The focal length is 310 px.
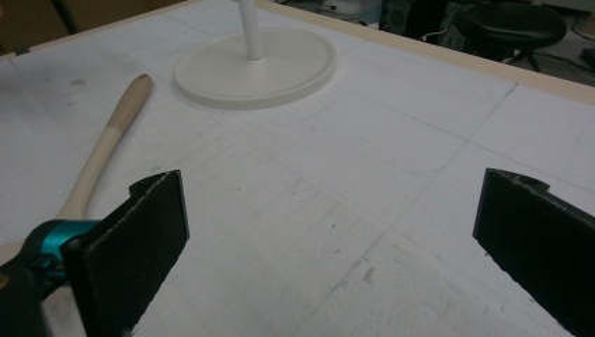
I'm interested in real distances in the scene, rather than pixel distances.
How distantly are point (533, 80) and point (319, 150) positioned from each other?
0.264m

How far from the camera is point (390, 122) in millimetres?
296

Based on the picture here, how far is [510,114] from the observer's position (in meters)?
0.293

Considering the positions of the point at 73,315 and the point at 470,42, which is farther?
the point at 470,42

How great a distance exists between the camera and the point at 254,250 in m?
0.204

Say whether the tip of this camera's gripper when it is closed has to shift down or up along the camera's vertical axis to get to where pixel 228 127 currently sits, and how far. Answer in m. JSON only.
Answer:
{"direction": "up", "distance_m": 0.048}

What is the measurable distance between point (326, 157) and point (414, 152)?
7.6 centimetres

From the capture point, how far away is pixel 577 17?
6.300 ft

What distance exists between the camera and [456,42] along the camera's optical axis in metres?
1.573

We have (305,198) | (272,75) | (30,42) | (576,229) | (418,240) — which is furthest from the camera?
(30,42)

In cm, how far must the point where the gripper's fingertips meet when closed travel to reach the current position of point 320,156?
15.6

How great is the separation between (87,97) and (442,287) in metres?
0.420

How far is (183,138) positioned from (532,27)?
1.129 metres

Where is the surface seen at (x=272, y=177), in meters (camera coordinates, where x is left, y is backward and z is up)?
(0.020, -0.251, -0.008)

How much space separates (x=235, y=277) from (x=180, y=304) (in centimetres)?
3.5

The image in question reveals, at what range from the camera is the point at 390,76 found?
35.9 centimetres

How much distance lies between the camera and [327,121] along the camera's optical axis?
0.994 ft

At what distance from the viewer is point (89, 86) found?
15.37 inches

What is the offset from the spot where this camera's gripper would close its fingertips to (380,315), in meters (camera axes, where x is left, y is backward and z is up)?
(-0.038, -0.057, -0.076)

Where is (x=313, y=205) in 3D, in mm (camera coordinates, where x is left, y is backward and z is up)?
(-12, -228, -28)

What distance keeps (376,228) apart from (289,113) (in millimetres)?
159

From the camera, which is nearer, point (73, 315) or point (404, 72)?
point (73, 315)

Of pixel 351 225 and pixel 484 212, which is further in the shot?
pixel 351 225

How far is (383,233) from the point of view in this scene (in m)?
0.207

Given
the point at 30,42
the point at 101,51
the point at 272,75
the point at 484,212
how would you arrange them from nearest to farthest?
the point at 484,212, the point at 272,75, the point at 101,51, the point at 30,42

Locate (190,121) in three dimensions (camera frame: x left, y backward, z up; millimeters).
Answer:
(112, -318, 49)

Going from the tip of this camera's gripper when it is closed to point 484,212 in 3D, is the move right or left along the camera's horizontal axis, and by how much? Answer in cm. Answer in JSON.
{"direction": "right", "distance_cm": 4.3}
